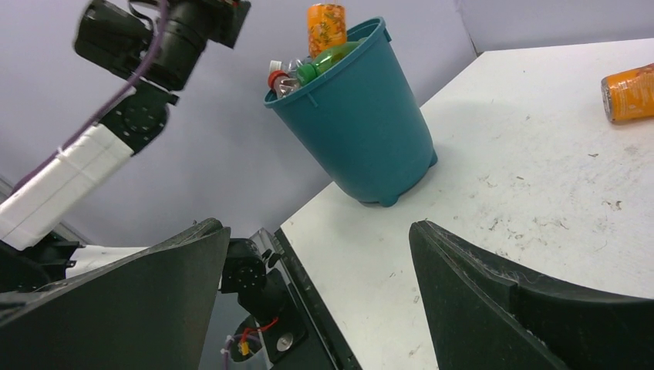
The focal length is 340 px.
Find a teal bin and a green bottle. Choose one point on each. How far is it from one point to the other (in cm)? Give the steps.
Teal bin: at (350, 115), depth ≈ 50.8 cm
Green bottle: at (330, 57), depth ≈ 49.0 cm
Difference in the image plane ≈ 8.7 cm
Depth difference = 50.8 - 49.0 = 1.8 cm
Distance = sqrt(difference in the image plane^2 + depth difference^2) = sqrt(8.7^2 + 1.8^2) = 8.9 cm
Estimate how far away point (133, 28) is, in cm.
38.1
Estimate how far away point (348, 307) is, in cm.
49.9
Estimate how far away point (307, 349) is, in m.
0.480
